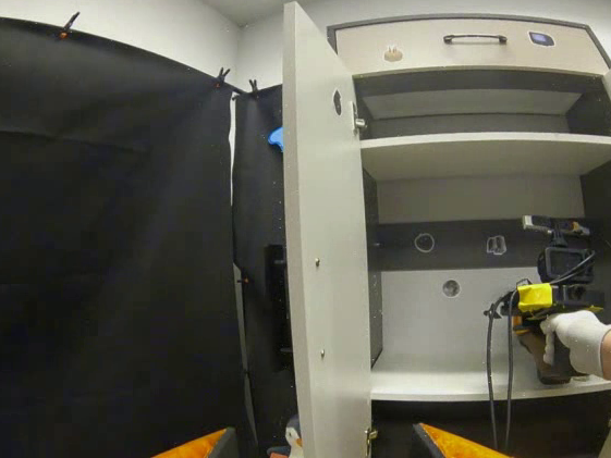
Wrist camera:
the surface at [268, 367] or the surface at [463, 386] in front = surface at [463, 386]
handle (x, y) = [475, 39]
camera distance difference the surface at [143, 217] vs the white shoe cabinet at [488, 156] (cm) = 43.4
